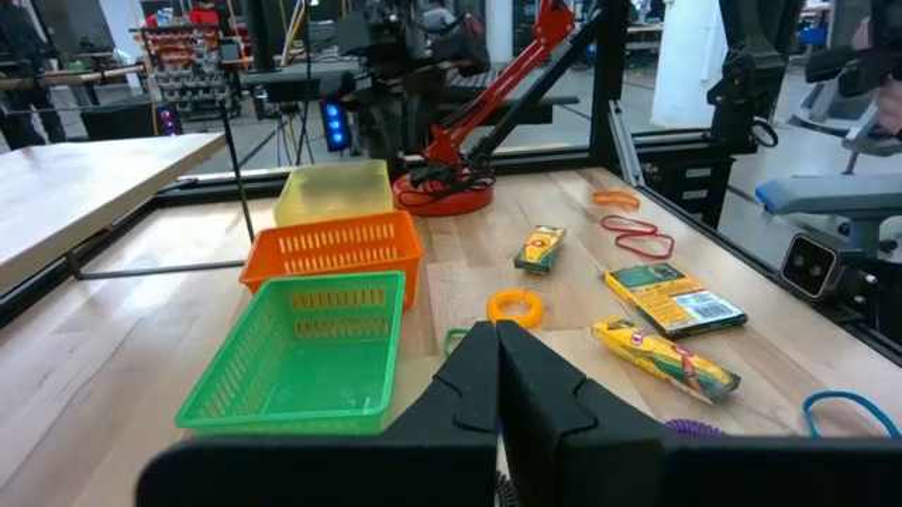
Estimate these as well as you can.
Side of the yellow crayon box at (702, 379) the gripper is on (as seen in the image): left
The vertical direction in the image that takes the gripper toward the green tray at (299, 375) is down.
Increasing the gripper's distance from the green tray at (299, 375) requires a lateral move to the right.
